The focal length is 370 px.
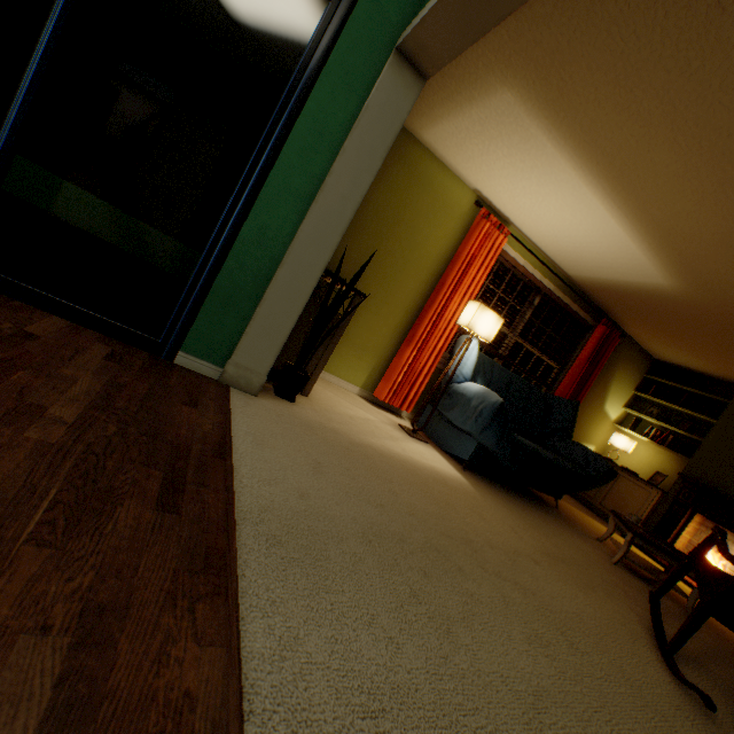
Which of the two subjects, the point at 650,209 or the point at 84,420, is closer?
the point at 84,420

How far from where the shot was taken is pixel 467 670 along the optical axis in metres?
1.09

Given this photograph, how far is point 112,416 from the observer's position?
51.9 inches

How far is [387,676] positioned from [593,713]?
0.84 metres

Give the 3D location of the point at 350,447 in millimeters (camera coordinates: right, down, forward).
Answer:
(-107, 519, 2355)

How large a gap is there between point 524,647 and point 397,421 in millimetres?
2629

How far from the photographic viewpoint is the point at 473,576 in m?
1.64

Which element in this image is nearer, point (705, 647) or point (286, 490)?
point (286, 490)

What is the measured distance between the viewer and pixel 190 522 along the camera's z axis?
1049mm

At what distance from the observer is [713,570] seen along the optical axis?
6.92 feet

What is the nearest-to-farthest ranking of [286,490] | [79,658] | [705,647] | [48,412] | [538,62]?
1. [79,658]
2. [48,412]
3. [286,490]
4. [538,62]
5. [705,647]

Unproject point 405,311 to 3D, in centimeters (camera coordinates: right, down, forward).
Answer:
(42, -61, 402)

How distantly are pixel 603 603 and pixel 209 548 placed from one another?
2.37 m

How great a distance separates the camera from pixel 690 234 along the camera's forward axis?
2727mm

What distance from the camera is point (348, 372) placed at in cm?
400

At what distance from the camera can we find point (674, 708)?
1.51 m

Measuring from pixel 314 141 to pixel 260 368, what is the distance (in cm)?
132

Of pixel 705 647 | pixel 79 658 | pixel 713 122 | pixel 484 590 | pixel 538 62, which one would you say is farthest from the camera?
pixel 705 647

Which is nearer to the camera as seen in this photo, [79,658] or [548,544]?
[79,658]

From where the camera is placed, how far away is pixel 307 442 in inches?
81.4

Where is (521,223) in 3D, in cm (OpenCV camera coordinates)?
(166, -155, 396)

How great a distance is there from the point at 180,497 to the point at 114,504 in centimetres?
19

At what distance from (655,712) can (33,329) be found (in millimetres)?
2962
